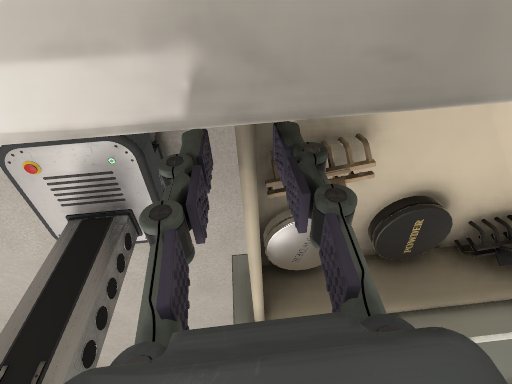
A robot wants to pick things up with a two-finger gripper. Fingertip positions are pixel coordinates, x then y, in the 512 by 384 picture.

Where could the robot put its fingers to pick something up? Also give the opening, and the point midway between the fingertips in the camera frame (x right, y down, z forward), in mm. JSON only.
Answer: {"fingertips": [[359, 240], [452, 202]], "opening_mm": 88, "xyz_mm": [141, 28, 264]}

